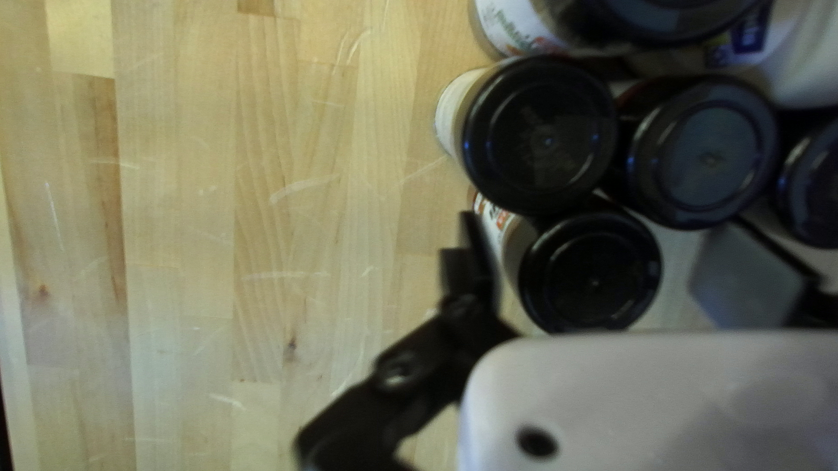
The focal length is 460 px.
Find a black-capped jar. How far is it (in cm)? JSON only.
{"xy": [525, 124], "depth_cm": 12.5}
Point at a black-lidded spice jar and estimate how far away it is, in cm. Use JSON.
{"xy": [577, 257], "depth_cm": 13.7}
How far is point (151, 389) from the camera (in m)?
0.267
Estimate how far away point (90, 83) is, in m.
0.217
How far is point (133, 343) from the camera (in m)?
0.258
